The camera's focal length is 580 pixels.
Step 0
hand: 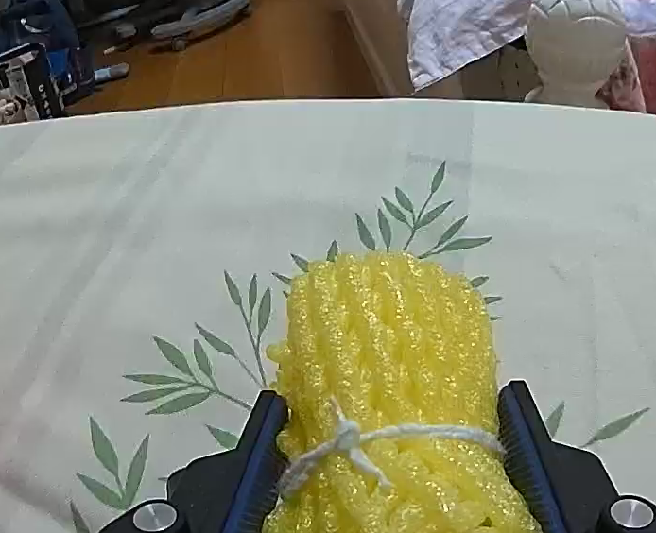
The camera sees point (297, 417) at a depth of 104 millimetres.
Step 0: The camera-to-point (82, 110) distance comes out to 1795 millimetres.
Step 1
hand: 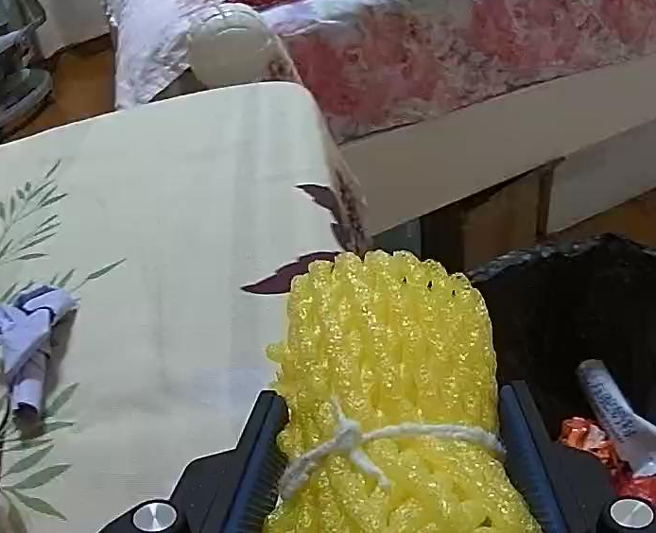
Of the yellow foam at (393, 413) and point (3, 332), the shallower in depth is the yellow foam at (393, 413).
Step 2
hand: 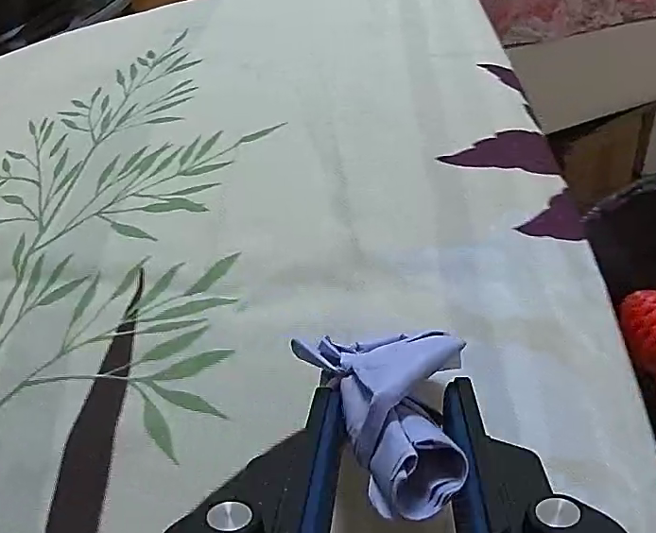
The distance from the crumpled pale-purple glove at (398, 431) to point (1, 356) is 150 millimetres.
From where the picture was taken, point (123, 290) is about 191 millimetres away.
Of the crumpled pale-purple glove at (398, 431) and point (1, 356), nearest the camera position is the crumpled pale-purple glove at (398, 431).
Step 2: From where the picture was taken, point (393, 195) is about 203 millimetres away.
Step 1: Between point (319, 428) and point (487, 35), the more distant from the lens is point (487, 35).
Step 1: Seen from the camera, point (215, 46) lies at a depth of 569 millimetres.
